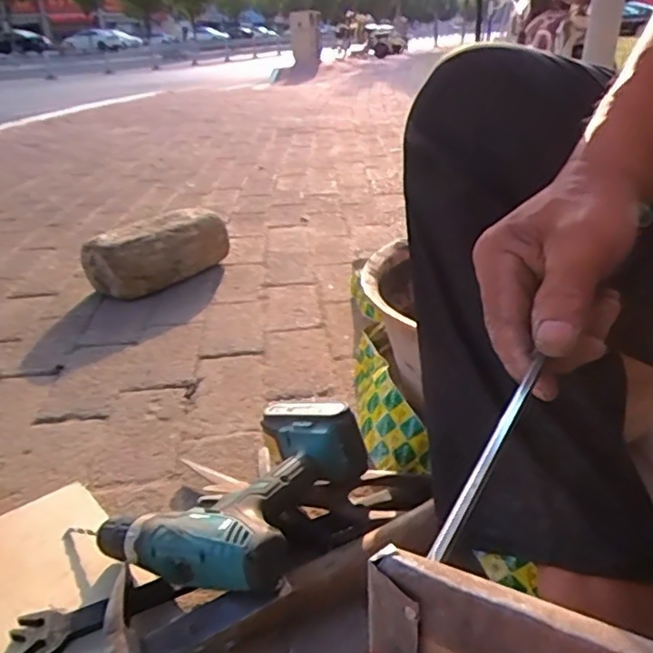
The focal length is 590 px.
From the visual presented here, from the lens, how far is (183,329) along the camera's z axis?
37.91 inches

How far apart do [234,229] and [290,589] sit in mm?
1088

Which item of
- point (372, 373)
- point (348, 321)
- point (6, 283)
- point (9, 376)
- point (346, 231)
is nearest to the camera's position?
point (372, 373)

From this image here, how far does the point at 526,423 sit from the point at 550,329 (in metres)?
0.119

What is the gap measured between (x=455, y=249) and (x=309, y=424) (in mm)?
214

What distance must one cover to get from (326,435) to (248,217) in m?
1.079

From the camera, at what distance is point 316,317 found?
0.994m

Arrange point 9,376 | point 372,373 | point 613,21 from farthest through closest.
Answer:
point 613,21
point 9,376
point 372,373

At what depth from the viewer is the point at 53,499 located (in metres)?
0.613

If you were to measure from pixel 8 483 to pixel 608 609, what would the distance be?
1.965 ft

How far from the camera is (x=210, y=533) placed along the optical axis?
17.92 inches

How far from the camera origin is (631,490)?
1.238 feet

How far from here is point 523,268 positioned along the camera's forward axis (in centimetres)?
32.6

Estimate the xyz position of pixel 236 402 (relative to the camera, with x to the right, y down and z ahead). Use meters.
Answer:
(-0.118, 0.099, 0.776)

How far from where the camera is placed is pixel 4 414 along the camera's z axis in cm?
77.2

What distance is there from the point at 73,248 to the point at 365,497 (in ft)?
3.334

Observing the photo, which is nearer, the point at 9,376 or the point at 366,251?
the point at 9,376

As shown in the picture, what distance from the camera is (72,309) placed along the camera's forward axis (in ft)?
3.432

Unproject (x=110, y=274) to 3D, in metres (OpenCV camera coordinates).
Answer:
(-0.392, -0.094, 1.074)

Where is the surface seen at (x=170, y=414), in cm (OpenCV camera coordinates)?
(-20.1, 11.2, 76.1)

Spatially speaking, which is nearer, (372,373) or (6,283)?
(372,373)

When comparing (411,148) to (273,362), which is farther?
(273,362)

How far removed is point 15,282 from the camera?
46.16 inches
